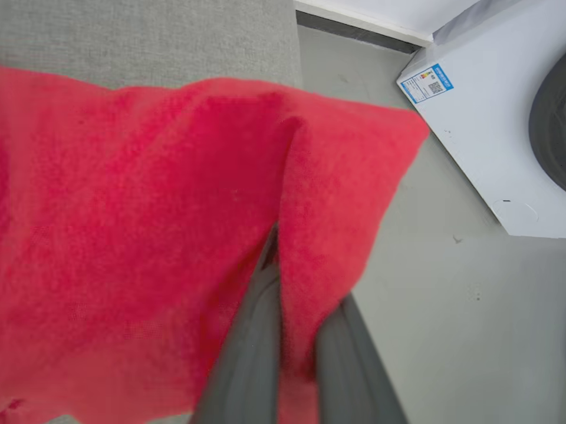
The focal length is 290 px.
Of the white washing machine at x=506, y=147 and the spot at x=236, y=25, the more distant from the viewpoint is the white washing machine at x=506, y=147.
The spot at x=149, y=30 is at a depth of 16.7 cm.
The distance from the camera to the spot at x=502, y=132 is 58.6 cm.
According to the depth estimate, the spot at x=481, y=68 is 51.6 cm from the camera.
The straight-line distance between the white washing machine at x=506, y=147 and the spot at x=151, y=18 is 71.8 cm.
